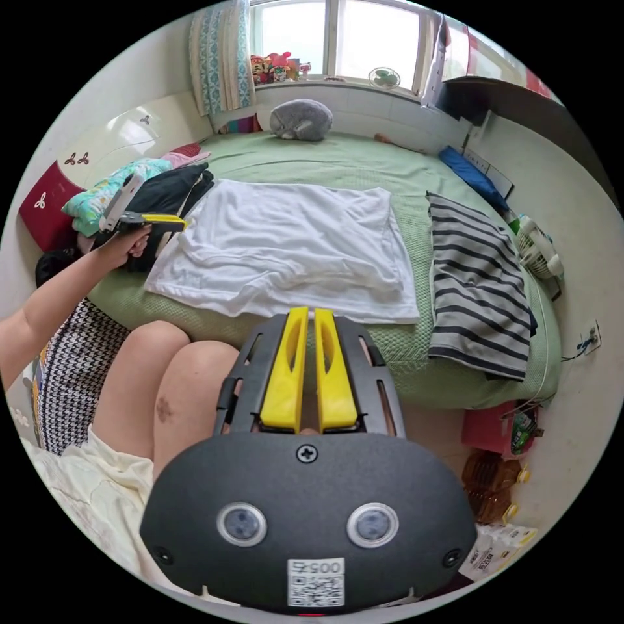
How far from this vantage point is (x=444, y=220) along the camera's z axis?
261 millimetres

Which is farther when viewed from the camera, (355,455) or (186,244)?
(186,244)

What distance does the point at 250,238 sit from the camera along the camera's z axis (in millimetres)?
332

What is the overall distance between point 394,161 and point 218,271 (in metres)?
0.88

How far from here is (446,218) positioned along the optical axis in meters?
0.26

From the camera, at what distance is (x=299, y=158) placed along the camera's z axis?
56.5 centimetres

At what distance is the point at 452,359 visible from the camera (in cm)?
18.0

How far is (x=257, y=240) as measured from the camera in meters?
0.33

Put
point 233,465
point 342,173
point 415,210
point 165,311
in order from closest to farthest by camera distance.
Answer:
1. point 233,465
2. point 165,311
3. point 415,210
4. point 342,173

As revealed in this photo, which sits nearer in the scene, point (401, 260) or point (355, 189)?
point (401, 260)

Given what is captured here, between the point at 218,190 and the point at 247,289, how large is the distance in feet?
1.30

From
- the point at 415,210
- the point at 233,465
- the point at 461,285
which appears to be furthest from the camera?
the point at 415,210

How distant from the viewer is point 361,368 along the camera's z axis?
3.01 inches

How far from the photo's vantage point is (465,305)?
7.95 inches

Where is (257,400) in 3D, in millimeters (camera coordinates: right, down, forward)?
(-21, 34, 64)

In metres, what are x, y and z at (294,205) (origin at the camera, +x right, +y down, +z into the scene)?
(-0.041, -0.251, 0.377)

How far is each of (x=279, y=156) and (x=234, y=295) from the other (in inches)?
27.18

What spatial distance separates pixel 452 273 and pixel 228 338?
1.237 feet

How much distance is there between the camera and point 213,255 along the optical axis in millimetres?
308

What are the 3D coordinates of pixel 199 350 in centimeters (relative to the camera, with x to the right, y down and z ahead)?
(-14.6, 4.7, 20.7)

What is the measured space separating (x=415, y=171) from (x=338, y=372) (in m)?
0.90

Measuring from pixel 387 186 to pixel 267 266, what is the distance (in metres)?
0.45

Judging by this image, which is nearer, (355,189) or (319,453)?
(319,453)
